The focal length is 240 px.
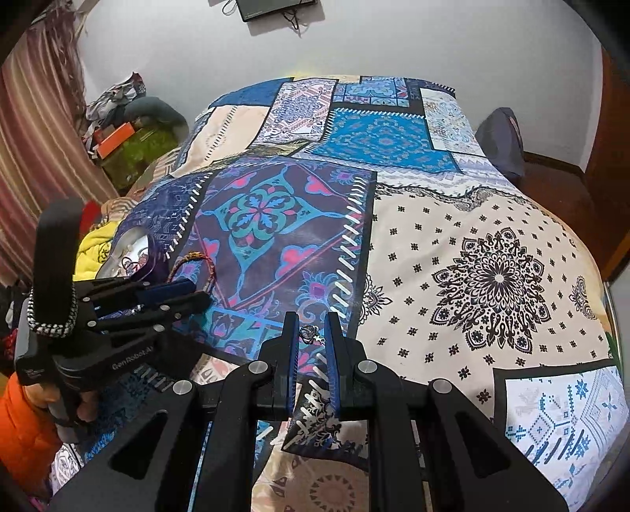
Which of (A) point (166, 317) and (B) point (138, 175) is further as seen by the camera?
(B) point (138, 175)

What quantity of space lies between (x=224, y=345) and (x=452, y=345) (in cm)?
16.2

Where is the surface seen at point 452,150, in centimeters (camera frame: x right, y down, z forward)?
(28.0, -21.4, 37.4)

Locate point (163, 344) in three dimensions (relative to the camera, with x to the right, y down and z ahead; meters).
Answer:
(-0.095, 0.055, 0.133)

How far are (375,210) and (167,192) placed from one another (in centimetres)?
27.9

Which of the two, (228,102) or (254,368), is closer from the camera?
(254,368)

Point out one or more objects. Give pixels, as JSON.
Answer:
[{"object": "small silver ring", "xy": [307, 334]}]

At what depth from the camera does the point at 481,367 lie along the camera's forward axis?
94mm

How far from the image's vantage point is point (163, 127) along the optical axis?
4.342 ft

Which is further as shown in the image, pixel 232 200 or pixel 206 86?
pixel 206 86

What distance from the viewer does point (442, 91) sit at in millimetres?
457

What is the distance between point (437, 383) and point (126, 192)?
2.03 m

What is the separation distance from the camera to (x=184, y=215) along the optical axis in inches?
10.72

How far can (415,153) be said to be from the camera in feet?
1.24

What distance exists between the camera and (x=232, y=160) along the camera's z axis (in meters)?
0.33

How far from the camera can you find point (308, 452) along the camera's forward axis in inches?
4.21

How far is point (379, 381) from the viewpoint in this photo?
69mm

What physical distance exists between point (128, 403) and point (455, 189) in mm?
408
